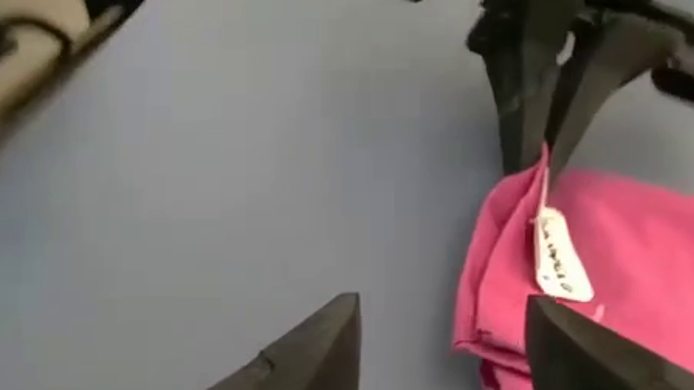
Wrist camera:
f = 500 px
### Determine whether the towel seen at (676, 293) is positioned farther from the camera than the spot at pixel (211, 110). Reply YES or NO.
NO

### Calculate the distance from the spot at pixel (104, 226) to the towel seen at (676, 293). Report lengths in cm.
Approx. 20.0 cm

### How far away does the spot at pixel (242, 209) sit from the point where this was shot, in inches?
Approx. 7.0 in

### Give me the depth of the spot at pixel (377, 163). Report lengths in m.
Approx. 0.202 m

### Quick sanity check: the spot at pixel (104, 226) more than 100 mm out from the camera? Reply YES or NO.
YES

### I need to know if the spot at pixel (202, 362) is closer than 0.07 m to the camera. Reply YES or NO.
NO

